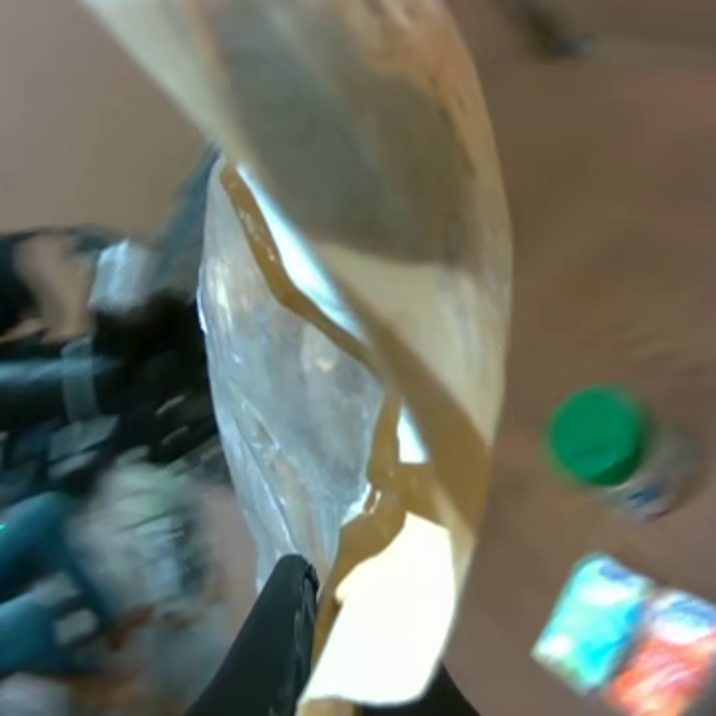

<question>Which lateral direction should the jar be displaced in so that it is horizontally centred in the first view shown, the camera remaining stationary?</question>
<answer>Left</answer>
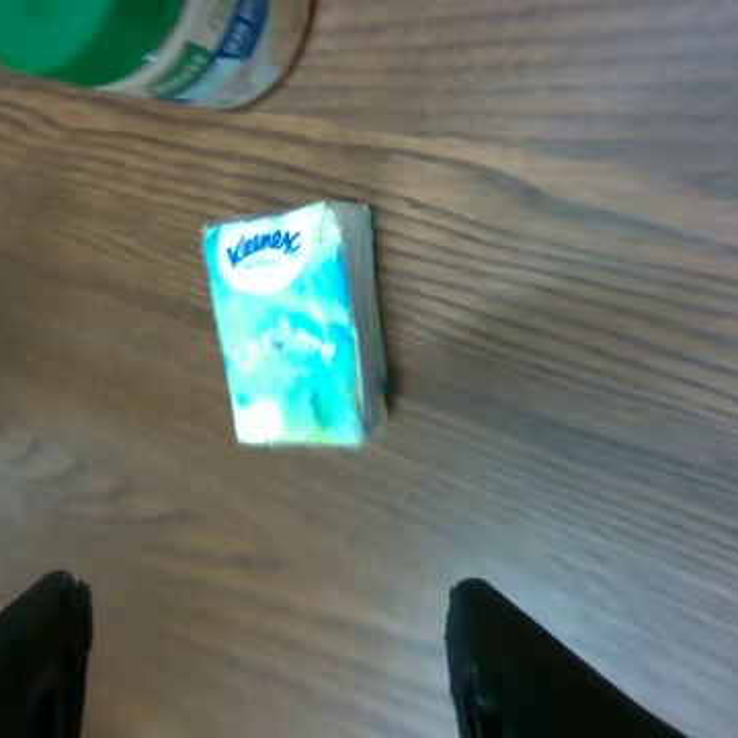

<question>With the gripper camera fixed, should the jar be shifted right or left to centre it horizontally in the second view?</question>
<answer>Right</answer>
